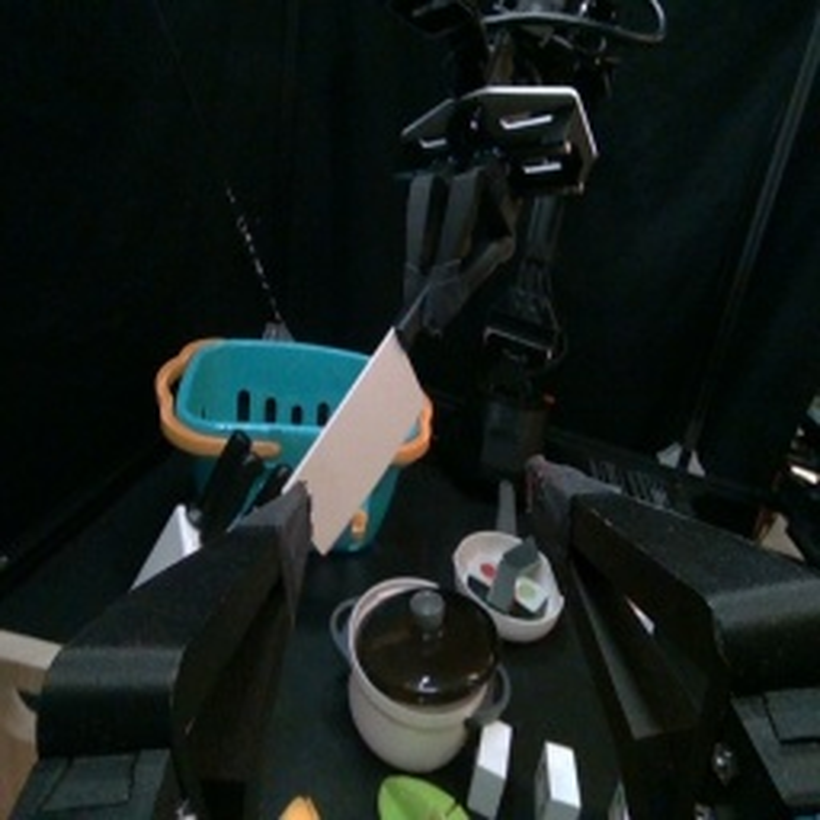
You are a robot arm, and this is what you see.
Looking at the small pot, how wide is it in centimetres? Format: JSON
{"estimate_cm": 10.1}
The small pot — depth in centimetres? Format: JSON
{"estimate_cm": 31.7}
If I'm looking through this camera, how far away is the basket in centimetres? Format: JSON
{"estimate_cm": 52.9}
